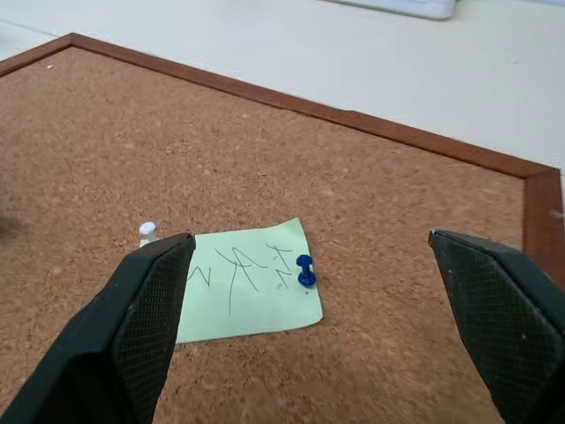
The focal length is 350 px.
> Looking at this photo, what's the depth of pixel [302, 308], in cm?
About 13.9 cm.
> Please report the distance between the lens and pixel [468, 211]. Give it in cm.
About 17.9 cm.
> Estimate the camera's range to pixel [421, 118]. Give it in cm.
About 24.5 cm.
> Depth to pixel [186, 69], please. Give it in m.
About 0.269 m.
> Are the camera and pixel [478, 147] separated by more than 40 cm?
No.
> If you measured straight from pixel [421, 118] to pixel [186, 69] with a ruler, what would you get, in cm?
About 18.0 cm.
